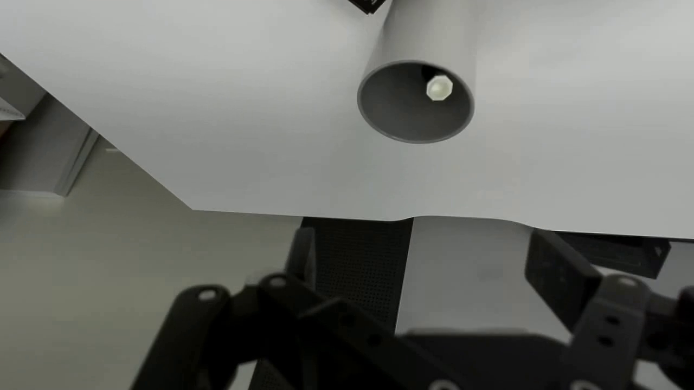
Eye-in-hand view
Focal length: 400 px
Prompt: Can you tell how much farther the camera is from point <490, 136> than from point <502, 53>?
Response: 10.2 cm

Prompt: What is the distance between the camera and point <424, 280>?
Response: 96.2 cm

Prompt: Distance from camera: which is greater, point <461, 341> or point <152, 285>?
Response: point <152, 285>

